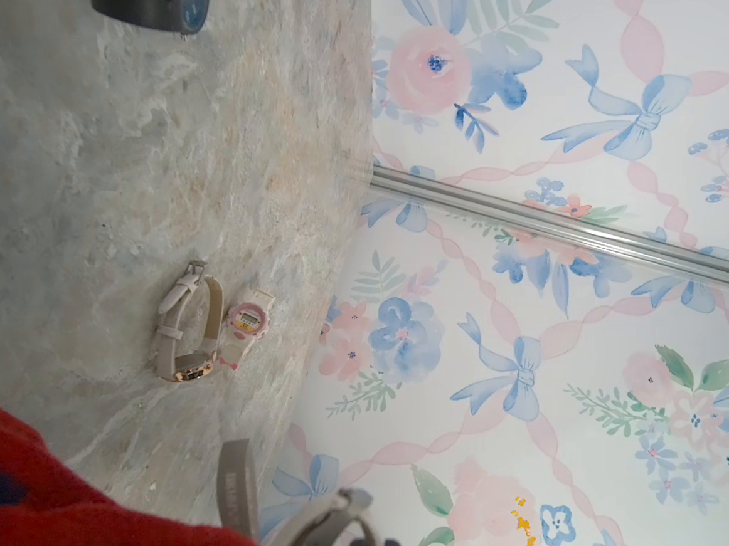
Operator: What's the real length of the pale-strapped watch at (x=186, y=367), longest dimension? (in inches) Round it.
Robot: about 3 inches
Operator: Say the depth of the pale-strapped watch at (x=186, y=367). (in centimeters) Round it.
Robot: about 26 centimeters
